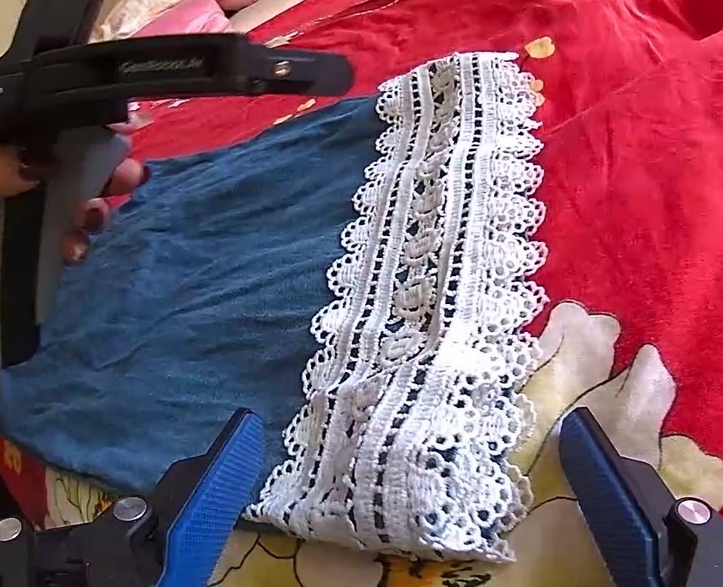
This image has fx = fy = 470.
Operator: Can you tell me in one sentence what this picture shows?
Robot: A piece of blue fabric with a wide white lace border lies on a red floral cloth, with gripper jaws at the bottom and a hand holding another black device at the left.
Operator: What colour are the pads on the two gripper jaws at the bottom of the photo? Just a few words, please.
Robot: Bright blue
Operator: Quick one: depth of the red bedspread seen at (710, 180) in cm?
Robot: About 12.2 cm.
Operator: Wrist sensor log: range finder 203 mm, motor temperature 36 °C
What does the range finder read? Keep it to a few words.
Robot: 203 mm
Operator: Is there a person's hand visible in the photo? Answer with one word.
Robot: Yes
